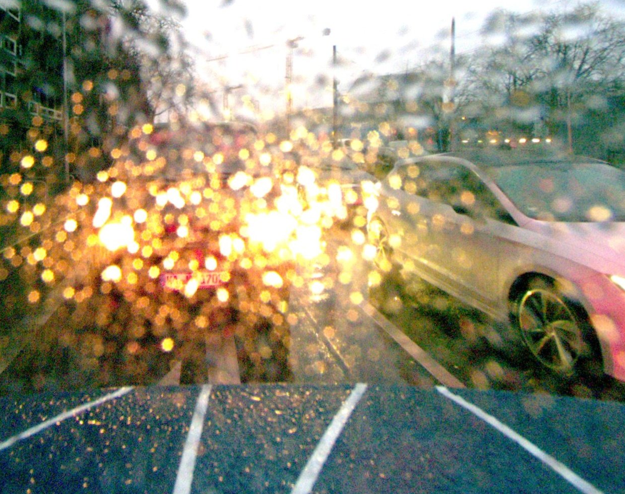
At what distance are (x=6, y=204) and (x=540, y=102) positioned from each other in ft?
246

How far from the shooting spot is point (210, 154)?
5273 mm

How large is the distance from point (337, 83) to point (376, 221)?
33719 millimetres

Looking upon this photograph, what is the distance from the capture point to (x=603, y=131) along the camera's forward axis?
179ft

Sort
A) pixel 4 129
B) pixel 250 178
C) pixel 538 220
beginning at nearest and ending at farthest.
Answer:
pixel 538 220
pixel 250 178
pixel 4 129

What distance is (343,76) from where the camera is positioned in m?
37.4

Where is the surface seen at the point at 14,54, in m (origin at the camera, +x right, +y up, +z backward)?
(-20.85, 13.18, -26.60)

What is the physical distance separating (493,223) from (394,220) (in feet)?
3.92

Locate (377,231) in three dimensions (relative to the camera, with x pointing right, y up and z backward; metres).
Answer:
(0.71, 0.23, -5.97)

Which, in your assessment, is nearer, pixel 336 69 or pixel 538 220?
pixel 538 220

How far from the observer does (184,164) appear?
5.25m

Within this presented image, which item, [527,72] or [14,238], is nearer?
[14,238]

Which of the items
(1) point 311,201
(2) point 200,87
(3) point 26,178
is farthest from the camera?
(2) point 200,87

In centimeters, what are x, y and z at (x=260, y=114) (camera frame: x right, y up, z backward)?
(-780, 1954, -6545)

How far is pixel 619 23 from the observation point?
7017 cm

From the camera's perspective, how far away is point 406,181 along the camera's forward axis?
550cm

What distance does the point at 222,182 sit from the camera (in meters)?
5.16

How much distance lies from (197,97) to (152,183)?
56708 millimetres

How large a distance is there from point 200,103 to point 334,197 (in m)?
54.2

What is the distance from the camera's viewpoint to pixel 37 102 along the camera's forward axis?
3190cm

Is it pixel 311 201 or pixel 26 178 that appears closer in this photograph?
pixel 311 201

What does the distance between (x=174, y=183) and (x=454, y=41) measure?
16.2 meters

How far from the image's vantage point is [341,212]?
10125mm
